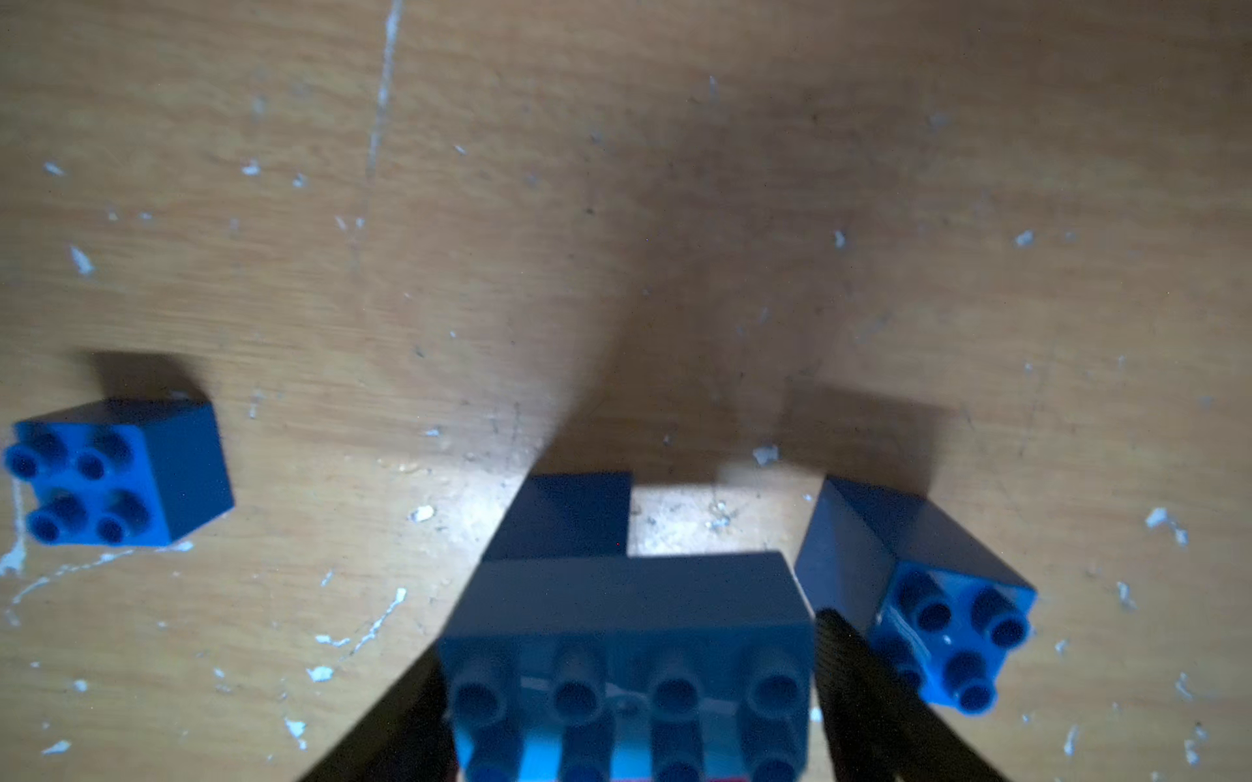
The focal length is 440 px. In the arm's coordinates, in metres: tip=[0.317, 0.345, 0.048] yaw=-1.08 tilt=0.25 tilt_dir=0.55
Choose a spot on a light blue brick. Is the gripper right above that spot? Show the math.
Light blue brick: at (624, 610)
Going straight down, the gripper lands at: (638, 540)
Gap right in the picture ≈ -0.002 m
Gap up in the picture ≈ 0.025 m (measured parallel to the ground, though from here the point appears below the landing spot)
Picture right, in the arm's axes = (cos(yaw), sin(yaw)) = (cos(-1.08), sin(-1.08)) = (0.471, -0.882)
Picture up, in the arm's axes = (-sin(yaw), cos(yaw)) = (0.882, 0.471)
Move = gap right × picture right + gap up × picture up = -0.002 × (0.471, -0.882) + 0.025 × (0.882, 0.471) = (0.021, 0.014) m
Goal = tip + move = (0.317, 0.345) + (0.021, 0.014) = (0.338, 0.359) m
Length of the move = √(0.021² + 0.014²) = 0.025 m
Lined up (within 0.02 m)? 0.025 ≥ 0.02, so no
